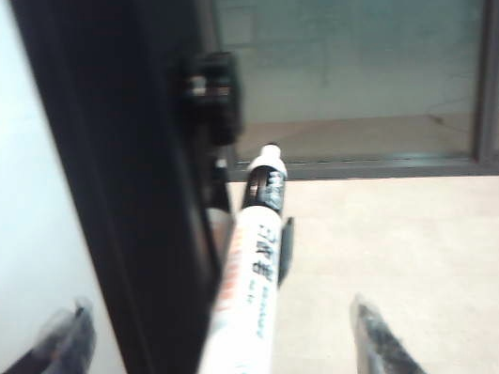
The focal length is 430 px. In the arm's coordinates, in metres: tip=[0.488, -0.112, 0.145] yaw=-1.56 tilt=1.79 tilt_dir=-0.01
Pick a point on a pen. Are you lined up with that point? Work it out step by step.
Pen: at (259, 272)
Where the gripper would land if lowered straight down: (223, 317)
Error right in the picture ~ 0.008 m
Error up in the picture ~ 0.013 m
Picture right, in the arm's axes = (cos(yaw), sin(yaw)) = (cos(-1.56), sin(-1.56)) = (0.011, -1.000)
Picture up, in the arm's axes = (-sin(yaw), cos(yaw)) = (1.000, 0.011)
Move = error right * picture right + error up * picture up = 0.008 * (0.011, -1.000) + 0.013 * (1.000, 0.011) = (0.013, -0.008) m
Goal = tip + move = (0.488, -0.112) + (0.013, -0.008) = (0.501, -0.120) m
Length of the move = sqrt(0.013**2 + (-0.008)**2) = 0.015 m
Lined up (within 0.02 m)? 0.015 < 0.02, so yes
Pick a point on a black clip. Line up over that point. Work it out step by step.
Black clip: at (211, 96)
Where the gripper would land if lowered straight down: (223, 317)
Error right in the picture ~ 0.001 m
Error up in the picture ~ 0.011 m
Picture right, in the arm's axes = (cos(yaw), sin(yaw)) = (cos(-1.56), sin(-1.56)) = (0.011, -1.000)
Picture up, in the arm's axes = (-sin(yaw), cos(yaw)) = (1.000, 0.011)
Move = error right * picture right + error up * picture up = 0.001 * (0.011, -1.000) + 0.011 * (1.000, 0.011) = (0.011, -0.001) m
Goal = tip + move = (0.488, -0.112) + (0.011, -0.001) = (0.499, -0.113) m
Length of the move = sqrt(0.011**2 + (-0.001)**2) = 0.011 m
Lined up to begin with (within 0.02 m)? 0.011 < 0.02, so yes
